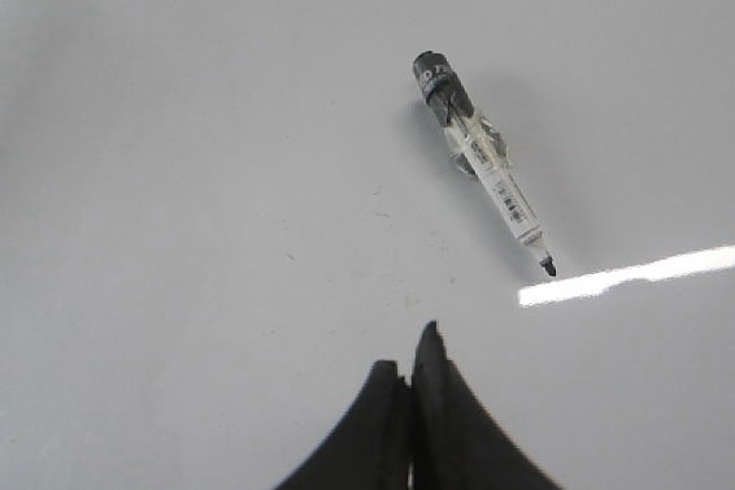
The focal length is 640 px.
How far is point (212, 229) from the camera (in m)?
0.369
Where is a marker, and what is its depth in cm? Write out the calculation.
Location: (477, 146)
Edge pixels: (415, 61), (545, 244)
Span in the image = √((545 - 415)² + (244 - 61)²) = 224 px
True span ≈ 11.9 cm
Distance from the camera = focal length × true span / span in the image = 640 × 11.9 / 224 = 34.0 cm
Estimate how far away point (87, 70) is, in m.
0.388
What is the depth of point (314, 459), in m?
0.084
